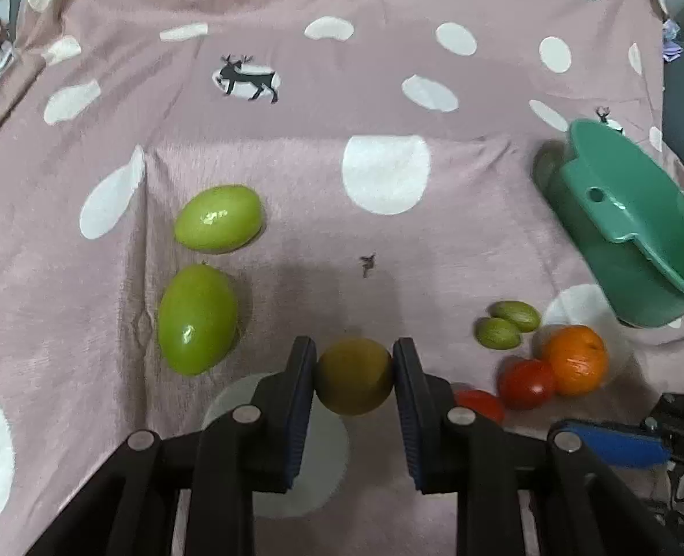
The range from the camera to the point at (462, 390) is 7 inches.
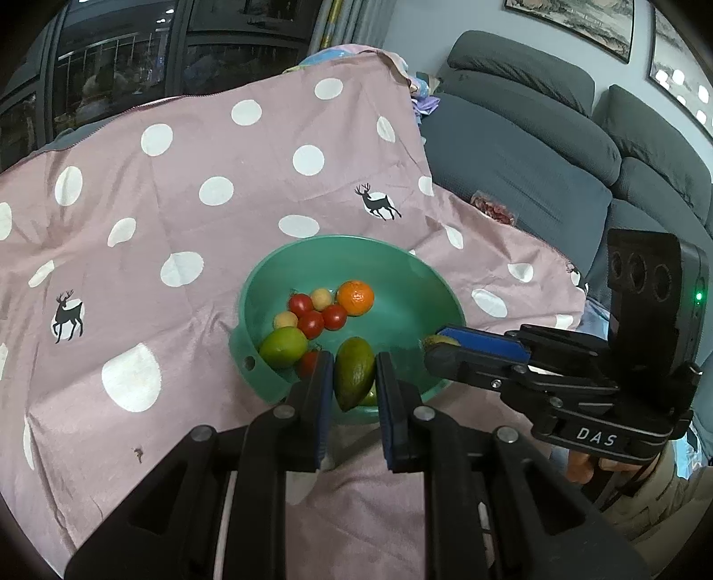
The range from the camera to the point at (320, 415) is 3 inches.
